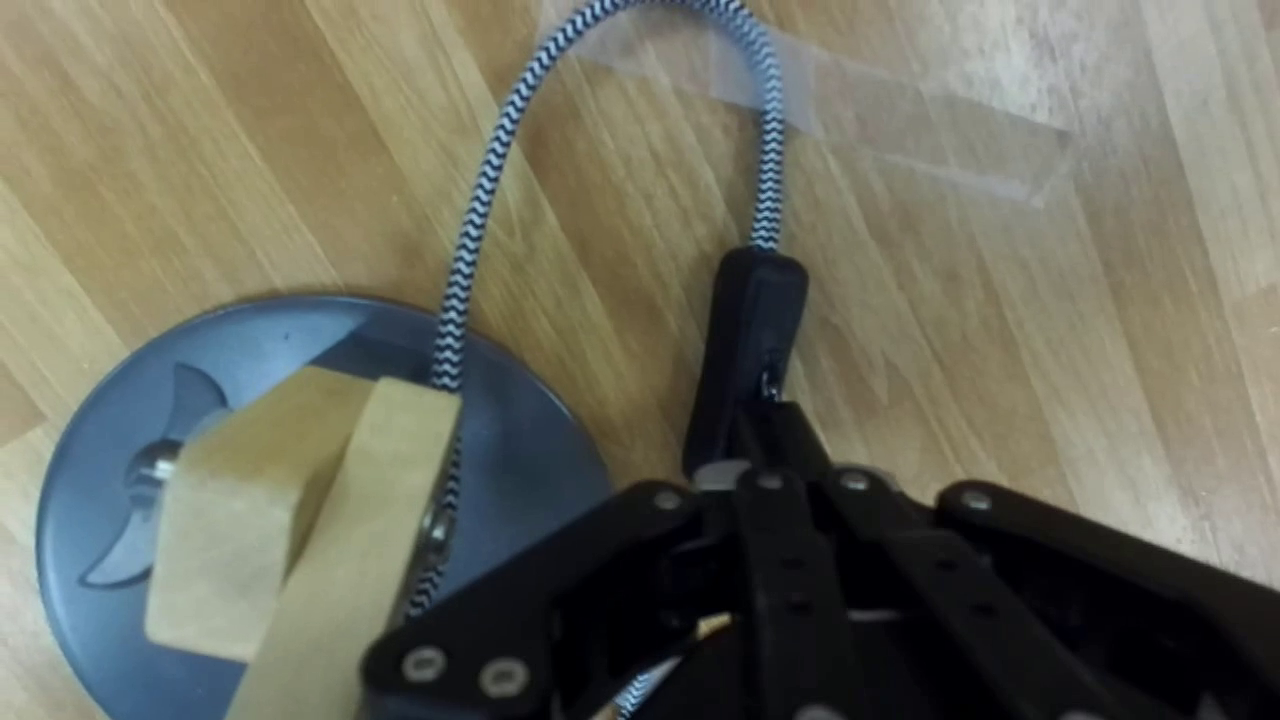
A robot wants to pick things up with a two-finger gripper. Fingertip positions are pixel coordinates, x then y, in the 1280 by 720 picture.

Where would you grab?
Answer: [[670, 258], [836, 283]]

